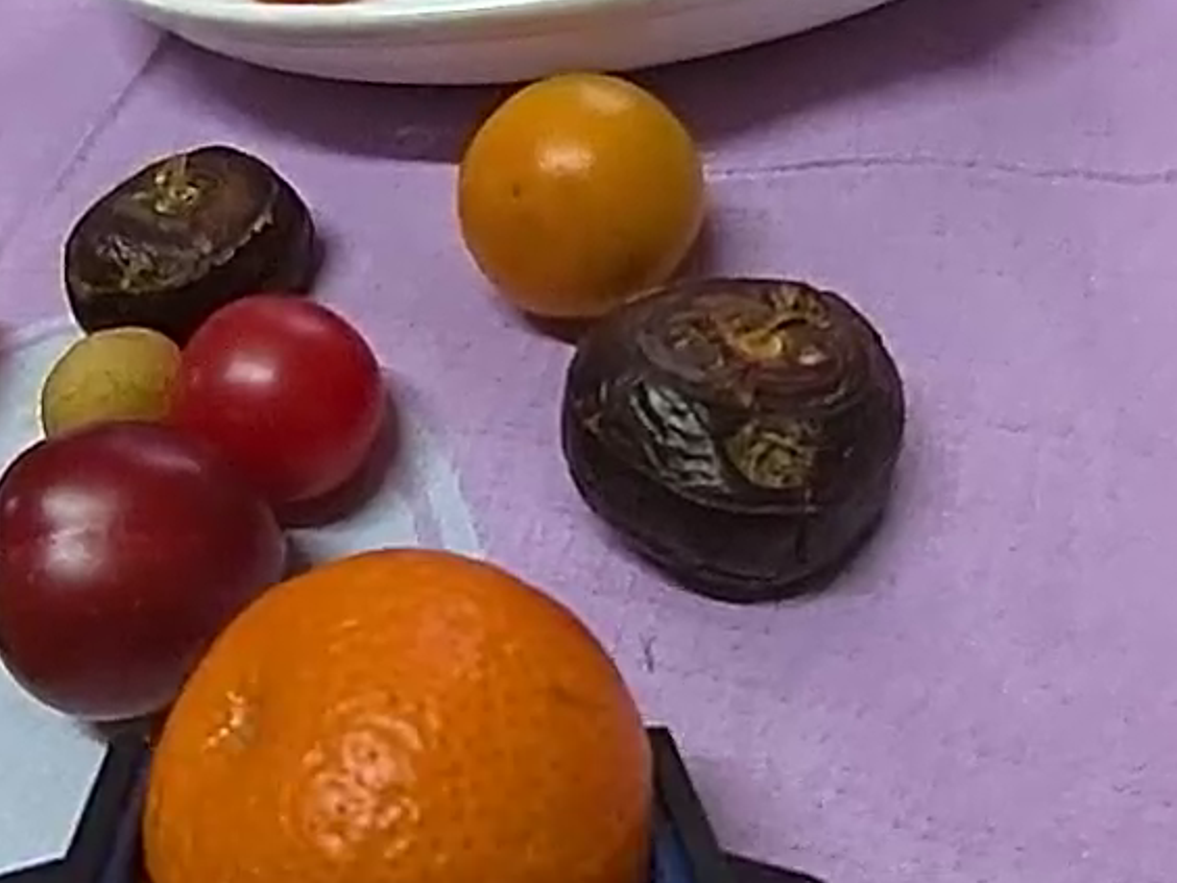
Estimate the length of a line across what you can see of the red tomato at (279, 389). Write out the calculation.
Physical size ≈ 3.0 cm
Edge pixels: (202, 326), (367, 460)
Size in the image = sqrt((367 - 202)^2 + (460 - 326)^2) = 213 px
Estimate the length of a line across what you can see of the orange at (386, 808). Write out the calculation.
Physical size ≈ 4.1 cm
Edge pixels: (145, 808), (650, 808)
Size in the image = 650 - 145 = 505 px
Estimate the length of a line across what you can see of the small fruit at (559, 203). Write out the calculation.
Physical size ≈ 3.7 cm
Edge pixels: (470, 248), (692, 137)
Size in the image = sqrt((692 - 470)^2 + (248 - 137)^2) = 248 px
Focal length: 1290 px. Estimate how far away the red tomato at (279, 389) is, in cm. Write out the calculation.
Depth = focal length * physical size / size in the image = 1290 * 3.0 / 213 = 18.2 cm
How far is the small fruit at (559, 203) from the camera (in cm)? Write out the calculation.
Depth = focal length * physical size / size in the image = 1290 * 3.7 / 248 = 19.2 cm
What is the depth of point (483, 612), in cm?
10.1
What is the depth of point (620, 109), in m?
0.181
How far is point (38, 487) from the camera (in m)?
0.157
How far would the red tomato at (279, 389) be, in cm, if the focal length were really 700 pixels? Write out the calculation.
Depth = focal length * physical size / size in the image = 700 * 3.0 / 213 = 9.9 cm
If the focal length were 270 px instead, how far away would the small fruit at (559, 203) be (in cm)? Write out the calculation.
Depth = focal length * physical size / size in the image = 270 * 3.7 / 248 = 4.0 cm
